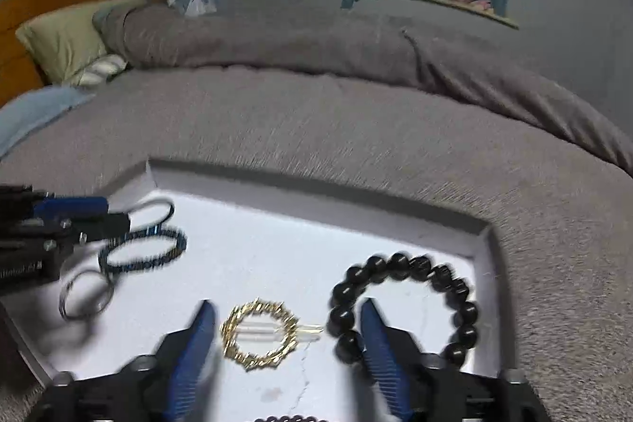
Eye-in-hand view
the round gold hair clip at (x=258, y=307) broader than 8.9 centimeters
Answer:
Nope
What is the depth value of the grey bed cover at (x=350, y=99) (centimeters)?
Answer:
43.1 centimeters or so.
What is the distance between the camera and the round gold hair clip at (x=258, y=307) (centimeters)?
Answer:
Depth: 15.9 centimeters.
